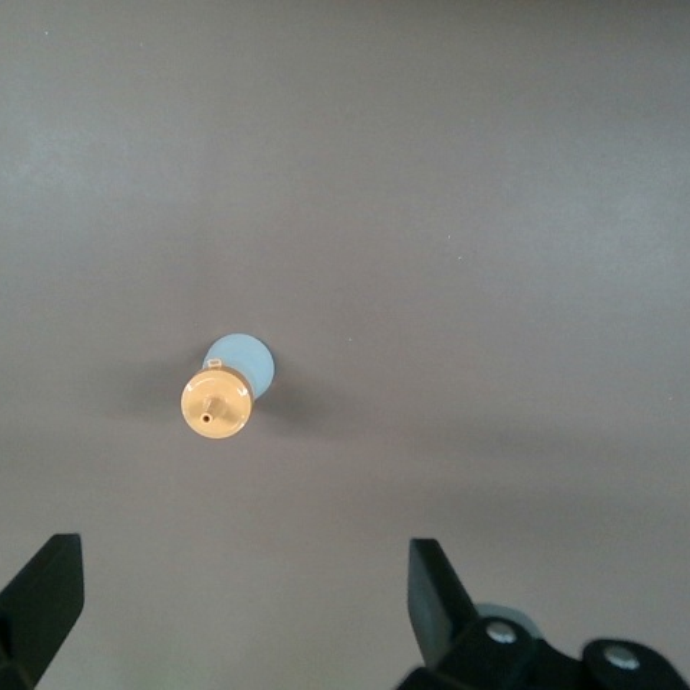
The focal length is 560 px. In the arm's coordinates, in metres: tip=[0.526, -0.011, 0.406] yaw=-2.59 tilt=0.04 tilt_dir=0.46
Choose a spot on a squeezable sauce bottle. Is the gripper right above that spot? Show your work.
Squeezable sauce bottle: at (226, 390)
Where the gripper would land: (286, 360)
Offset right in the image ≈ -0.041 m
Offset up in the image ≈ 0.000 m
Image right, in the arm's axes = (cos(yaw), sin(yaw)) = (cos(-2.59), sin(-2.59)) = (-0.852, -0.524)
Image up, in the arm's axes = (-sin(yaw), cos(yaw)) = (0.524, -0.852)
Move = offset right * image right + offset up * image up = -0.041 * (-0.852, -0.524) + 0.000 * (0.524, -0.852) = (0.035, 0.021) m
Goal = tip + move = (0.526, -0.011) + (0.035, 0.021) = (0.561, 0.010) m
Distance to move = sqrt(0.035^2 + 0.021^2) = 0.041 m
Lined up (within 0.02 m)? 0.041 >= 0.02, so no
